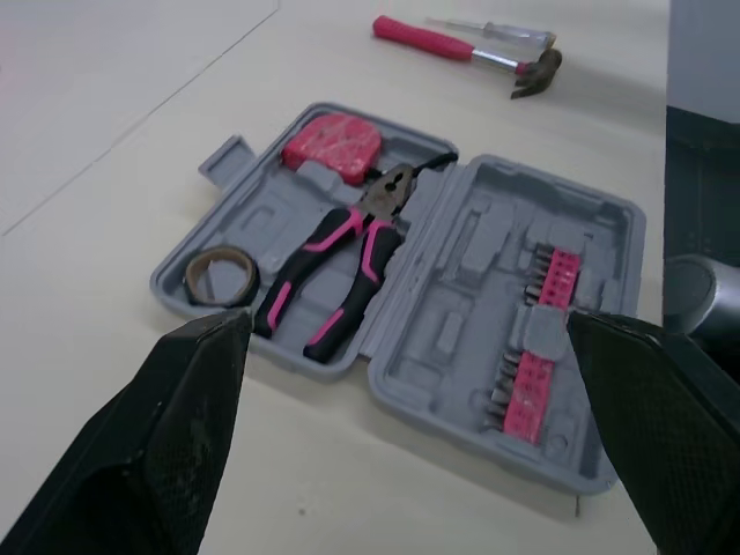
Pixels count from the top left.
Prompt: how far away is the point at <364, 177> from the camera in this shot
Measure in centimeters. A rough figure will do.
Response: 31 cm

Prompt: If I'm looking through this camera, how far away is the point at <426, 354> in centimeters? A rough figure will do.
Response: 24 cm

Prompt: Which is closer: the point at <483, 327>, the point at <442, 47>?
Response: The point at <483, 327>

Prompt: From where this photo was taken, how far away is the point at <670, 442> in centimeters? A rough figure will do.
Response: 7 cm

